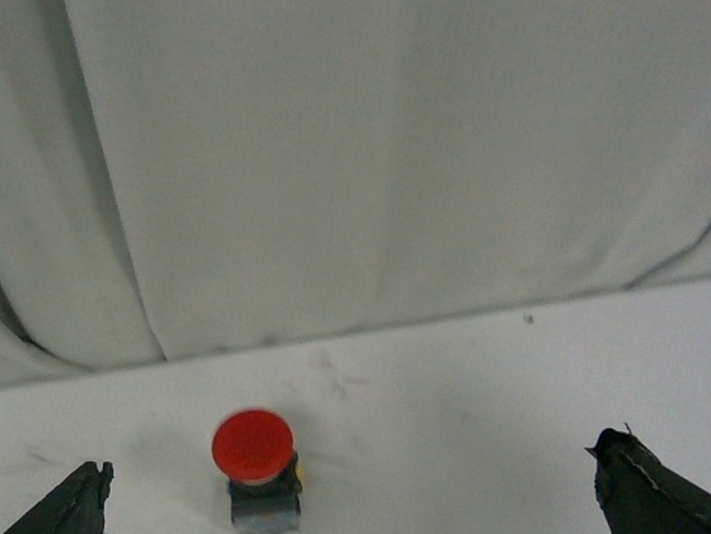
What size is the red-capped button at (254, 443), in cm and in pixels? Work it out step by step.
Actual size ≈ 3.7 cm
Opposite edges: (225, 473), (281, 417)
Size in pixels = √((281 - 225)² + (473 - 417)²) = 79 px
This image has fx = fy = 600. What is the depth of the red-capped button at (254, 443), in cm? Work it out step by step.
Distance from the camera = focal length · actual size / size in pixels = 600 · 3.7 / 79 = 28.1 cm
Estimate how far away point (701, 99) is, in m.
0.277
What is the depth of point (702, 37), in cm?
24.8
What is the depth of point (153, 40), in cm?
21.4
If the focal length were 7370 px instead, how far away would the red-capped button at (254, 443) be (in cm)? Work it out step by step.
Distance from the camera = focal length · actual size / size in pixels = 7370 · 3.7 / 79 = 345.2 cm
